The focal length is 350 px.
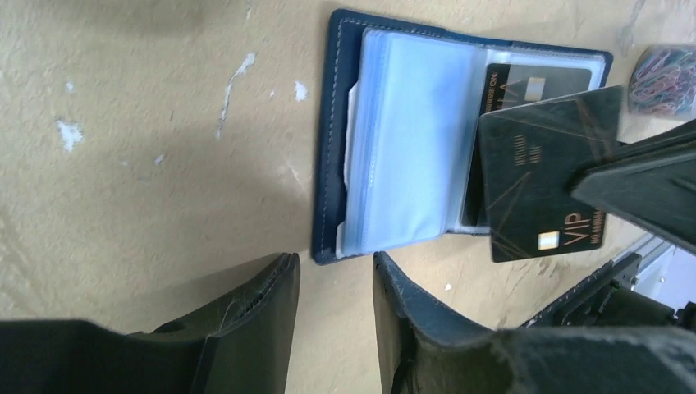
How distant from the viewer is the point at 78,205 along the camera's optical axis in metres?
0.10

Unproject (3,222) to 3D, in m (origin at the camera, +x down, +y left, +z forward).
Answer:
(0.006, 0.094, 0.094)

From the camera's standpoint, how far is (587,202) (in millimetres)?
155

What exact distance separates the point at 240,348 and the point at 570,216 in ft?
0.53

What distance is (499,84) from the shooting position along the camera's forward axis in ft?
0.56

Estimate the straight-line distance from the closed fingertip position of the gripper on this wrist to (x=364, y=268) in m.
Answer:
0.04

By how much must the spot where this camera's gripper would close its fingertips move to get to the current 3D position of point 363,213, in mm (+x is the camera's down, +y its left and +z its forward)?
(-20, -12, 6)

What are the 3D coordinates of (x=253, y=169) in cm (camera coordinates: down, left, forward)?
(-1.1, 3.7, 13.0)

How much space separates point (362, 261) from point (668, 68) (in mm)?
291

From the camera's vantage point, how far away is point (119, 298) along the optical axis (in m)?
0.12

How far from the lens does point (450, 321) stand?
0.252ft

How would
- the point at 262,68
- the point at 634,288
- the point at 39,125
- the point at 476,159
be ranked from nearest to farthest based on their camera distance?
the point at 39,125, the point at 262,68, the point at 476,159, the point at 634,288

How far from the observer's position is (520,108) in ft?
0.48

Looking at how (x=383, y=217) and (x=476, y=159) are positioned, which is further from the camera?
(x=476, y=159)

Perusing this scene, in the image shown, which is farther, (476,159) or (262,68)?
(476,159)

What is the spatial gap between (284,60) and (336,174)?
0.156 feet

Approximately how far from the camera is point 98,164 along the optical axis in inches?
4.01

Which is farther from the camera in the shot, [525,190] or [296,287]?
[525,190]

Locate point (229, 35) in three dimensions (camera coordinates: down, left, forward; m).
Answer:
(-0.052, 0.039, 0.110)

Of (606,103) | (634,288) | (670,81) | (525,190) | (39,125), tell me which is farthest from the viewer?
(634,288)

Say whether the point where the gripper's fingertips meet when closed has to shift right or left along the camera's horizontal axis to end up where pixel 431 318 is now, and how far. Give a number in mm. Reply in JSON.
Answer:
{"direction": "right", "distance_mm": 25}

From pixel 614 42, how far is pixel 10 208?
344 mm

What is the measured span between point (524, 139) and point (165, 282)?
0.15 meters

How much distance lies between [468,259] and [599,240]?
81mm

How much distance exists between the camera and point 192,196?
0.12 m

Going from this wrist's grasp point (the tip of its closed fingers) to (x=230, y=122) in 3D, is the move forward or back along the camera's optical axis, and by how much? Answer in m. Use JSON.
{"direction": "back", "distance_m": 0.029}

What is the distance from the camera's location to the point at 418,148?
158mm
